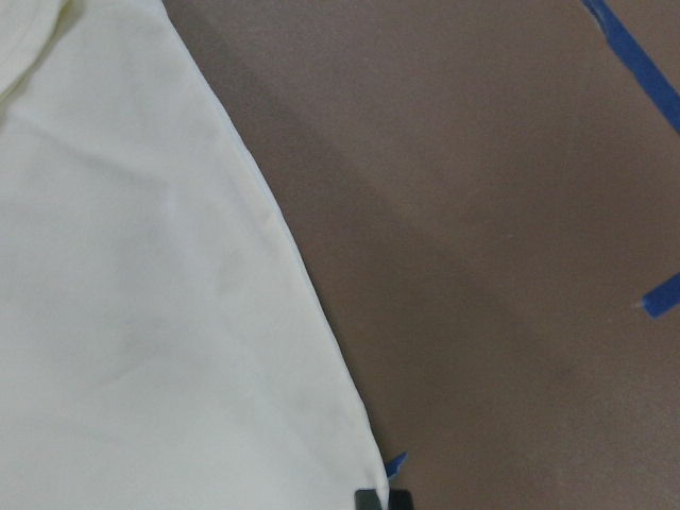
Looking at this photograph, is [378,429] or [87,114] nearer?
[378,429]

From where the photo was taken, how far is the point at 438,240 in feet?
0.719

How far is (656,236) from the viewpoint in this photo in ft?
0.685

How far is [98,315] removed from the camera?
0.764 feet

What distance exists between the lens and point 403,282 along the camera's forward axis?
220 millimetres

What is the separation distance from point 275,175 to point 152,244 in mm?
67

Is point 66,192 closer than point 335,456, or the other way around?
point 335,456

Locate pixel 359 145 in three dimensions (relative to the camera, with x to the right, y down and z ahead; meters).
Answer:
(0.008, -0.050, 0.226)

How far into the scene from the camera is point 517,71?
0.721 feet

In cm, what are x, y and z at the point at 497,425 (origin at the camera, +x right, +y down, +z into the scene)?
(6.7, 7.4, 21.1)

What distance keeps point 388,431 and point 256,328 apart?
0.074 m

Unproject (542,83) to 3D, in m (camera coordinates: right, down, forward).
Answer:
(0.089, -0.076, 0.218)

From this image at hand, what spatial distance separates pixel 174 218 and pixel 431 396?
0.143m

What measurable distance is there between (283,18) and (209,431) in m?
0.196

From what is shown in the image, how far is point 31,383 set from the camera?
23.5 cm

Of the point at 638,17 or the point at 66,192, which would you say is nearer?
the point at 638,17

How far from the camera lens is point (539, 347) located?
0.212 m

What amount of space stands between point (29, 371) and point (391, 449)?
17.5 centimetres

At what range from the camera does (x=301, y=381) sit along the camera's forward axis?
214 mm

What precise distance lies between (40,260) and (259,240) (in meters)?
0.109

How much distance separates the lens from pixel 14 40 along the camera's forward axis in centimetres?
24.5
